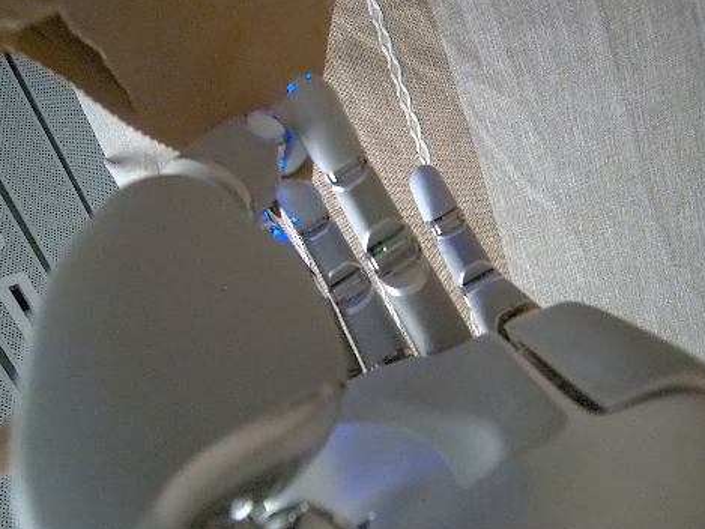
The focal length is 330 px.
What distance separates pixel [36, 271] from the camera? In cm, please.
105.2 cm
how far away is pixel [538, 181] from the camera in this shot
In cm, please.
36.5 cm
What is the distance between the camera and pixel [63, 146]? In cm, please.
118.8 cm
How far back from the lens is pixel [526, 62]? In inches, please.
13.3 in
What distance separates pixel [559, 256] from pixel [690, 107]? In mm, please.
159 mm
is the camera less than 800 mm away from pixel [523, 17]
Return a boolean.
True
